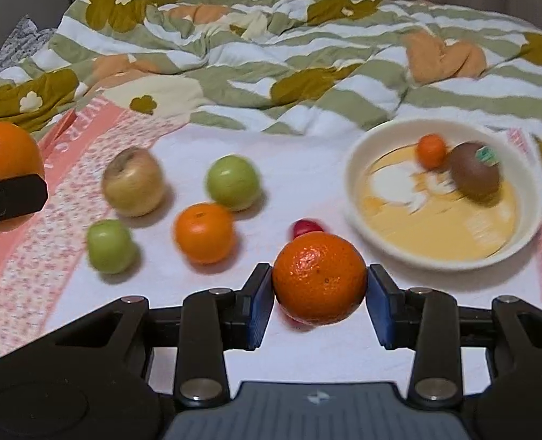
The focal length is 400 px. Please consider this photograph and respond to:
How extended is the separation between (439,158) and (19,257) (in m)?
0.49

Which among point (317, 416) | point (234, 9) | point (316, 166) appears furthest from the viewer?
point (234, 9)

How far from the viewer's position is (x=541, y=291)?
0.29 m

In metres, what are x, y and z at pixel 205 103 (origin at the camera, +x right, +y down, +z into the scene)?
(-0.151, -0.258, 0.867)

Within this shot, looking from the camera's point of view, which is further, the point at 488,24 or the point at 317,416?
the point at 488,24

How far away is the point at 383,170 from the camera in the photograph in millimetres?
406

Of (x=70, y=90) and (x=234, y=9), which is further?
(x=234, y=9)

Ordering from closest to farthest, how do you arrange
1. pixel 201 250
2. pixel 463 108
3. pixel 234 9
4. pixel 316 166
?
1. pixel 201 250
2. pixel 316 166
3. pixel 463 108
4. pixel 234 9

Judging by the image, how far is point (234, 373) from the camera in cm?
29.8

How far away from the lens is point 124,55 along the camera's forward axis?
1005mm

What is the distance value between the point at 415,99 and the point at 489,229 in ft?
1.81

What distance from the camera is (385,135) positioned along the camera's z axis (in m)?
0.41

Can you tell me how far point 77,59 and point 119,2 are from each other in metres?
0.22

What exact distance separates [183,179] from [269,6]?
3.176ft

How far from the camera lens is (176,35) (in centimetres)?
105.3

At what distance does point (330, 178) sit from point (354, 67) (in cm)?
56.7

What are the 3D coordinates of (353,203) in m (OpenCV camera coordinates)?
(0.074, -0.014, 0.355)

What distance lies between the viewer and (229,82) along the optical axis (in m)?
0.90

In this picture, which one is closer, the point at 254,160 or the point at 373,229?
the point at 373,229

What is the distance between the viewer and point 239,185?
1.242ft

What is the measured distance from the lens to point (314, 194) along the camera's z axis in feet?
1.34

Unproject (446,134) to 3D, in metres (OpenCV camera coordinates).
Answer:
(0.193, -0.092, 0.407)

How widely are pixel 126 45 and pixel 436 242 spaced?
3.435 feet
